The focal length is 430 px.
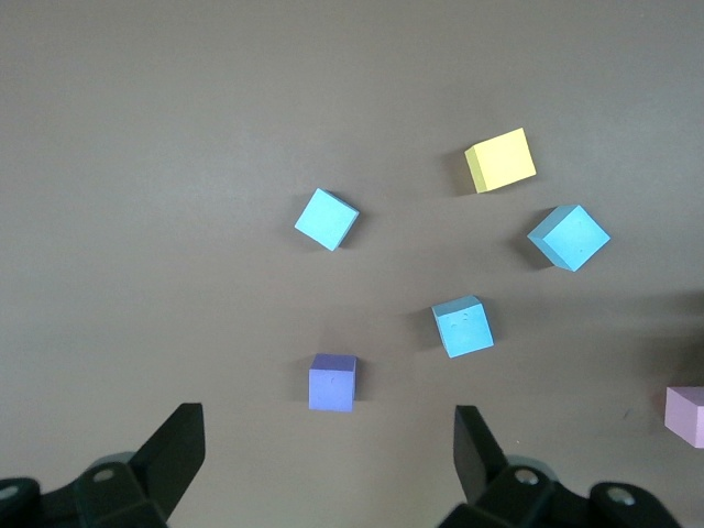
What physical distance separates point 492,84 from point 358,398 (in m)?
0.486

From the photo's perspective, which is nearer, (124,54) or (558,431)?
(124,54)

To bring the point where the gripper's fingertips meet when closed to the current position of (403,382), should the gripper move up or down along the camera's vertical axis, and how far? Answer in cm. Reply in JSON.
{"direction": "down", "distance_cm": 10.8}

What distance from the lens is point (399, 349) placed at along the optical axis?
0.631 meters

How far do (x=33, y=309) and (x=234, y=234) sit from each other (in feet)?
1.138

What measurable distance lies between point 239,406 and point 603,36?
2.399 feet

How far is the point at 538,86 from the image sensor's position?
0.567m

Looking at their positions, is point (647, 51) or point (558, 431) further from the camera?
point (558, 431)

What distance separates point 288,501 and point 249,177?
50.9 centimetres

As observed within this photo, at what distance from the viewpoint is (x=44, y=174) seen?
24.67 inches

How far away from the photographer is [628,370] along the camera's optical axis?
24.15 inches

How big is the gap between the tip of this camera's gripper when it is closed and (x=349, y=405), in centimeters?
44.0

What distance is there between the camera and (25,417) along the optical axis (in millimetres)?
685

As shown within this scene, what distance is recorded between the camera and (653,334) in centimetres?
60.4

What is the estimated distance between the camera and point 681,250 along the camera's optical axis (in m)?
0.585

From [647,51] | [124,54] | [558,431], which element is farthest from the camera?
[558,431]

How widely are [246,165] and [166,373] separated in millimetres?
344

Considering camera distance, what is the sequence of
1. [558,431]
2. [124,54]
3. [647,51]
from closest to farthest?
[647,51] < [124,54] < [558,431]

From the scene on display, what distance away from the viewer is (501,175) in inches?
20.81

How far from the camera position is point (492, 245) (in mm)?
601

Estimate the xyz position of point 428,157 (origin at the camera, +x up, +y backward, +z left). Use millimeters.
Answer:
(153, -590, -101)

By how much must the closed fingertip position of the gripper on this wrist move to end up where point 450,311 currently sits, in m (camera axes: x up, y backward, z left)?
(0.005, -0.403, -0.137)

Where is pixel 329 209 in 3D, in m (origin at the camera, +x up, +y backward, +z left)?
(0.076, -0.548, 0.033)

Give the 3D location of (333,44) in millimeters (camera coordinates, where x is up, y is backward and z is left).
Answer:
(304, -576, 29)

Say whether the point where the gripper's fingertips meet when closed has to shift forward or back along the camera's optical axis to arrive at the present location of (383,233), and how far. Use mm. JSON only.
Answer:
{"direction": "forward", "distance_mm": 444}

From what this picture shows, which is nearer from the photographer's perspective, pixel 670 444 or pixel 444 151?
pixel 444 151

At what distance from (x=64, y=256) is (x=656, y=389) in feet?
2.959
